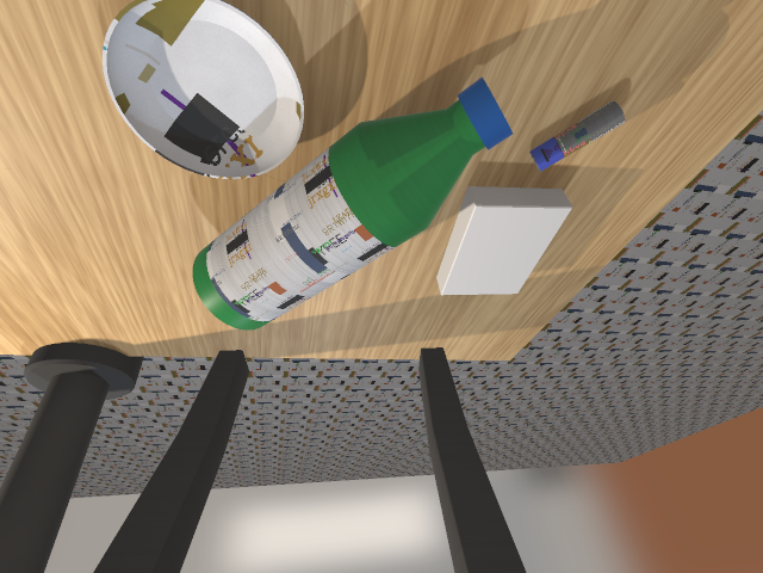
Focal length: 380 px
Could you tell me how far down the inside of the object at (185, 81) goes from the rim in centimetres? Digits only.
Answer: 1.3
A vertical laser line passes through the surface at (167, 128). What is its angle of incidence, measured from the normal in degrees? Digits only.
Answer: 35
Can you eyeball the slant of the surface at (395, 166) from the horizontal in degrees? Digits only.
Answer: 49
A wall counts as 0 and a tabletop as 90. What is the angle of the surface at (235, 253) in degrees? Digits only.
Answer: 27
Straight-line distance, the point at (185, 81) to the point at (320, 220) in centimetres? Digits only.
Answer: 9.3
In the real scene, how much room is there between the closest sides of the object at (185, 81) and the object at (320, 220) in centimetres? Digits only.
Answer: 0.9
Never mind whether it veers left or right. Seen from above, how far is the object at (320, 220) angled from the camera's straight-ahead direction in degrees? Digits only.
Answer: 58
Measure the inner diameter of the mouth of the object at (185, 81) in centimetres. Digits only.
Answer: 8.4
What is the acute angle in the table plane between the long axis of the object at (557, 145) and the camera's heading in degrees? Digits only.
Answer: 58
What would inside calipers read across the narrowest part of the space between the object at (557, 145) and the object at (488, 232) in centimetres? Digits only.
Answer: 2.0
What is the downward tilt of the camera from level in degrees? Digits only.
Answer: 38
